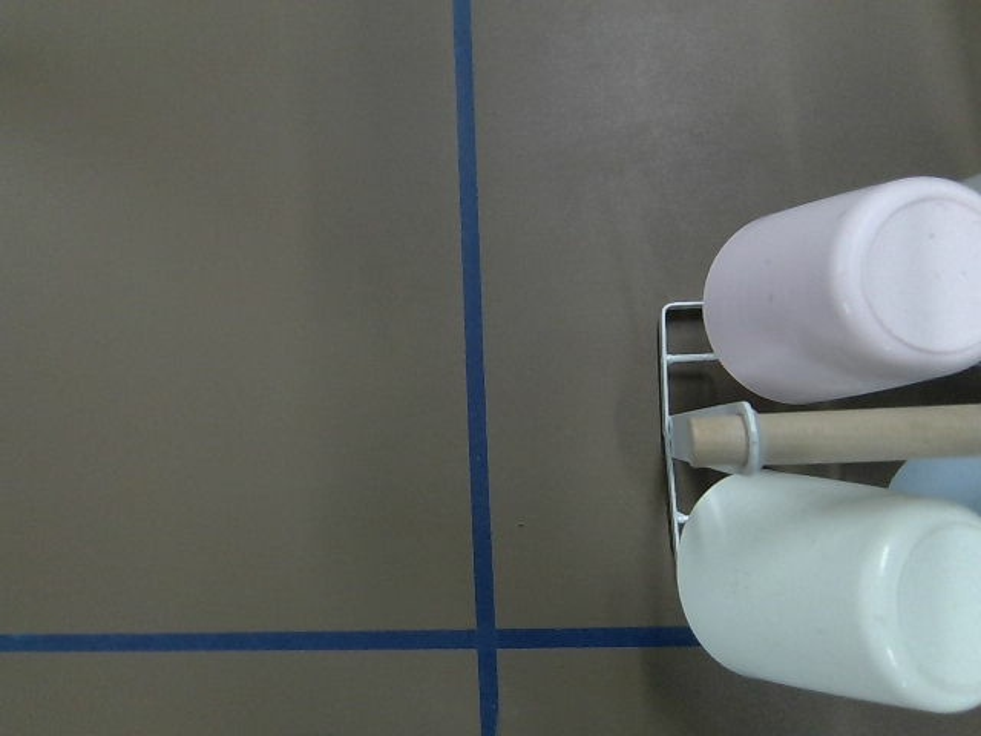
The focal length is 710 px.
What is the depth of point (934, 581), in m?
0.19
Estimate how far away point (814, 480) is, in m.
0.24
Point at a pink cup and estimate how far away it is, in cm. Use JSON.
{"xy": [859, 293], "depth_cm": 19.9}
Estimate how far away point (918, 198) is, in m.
0.20
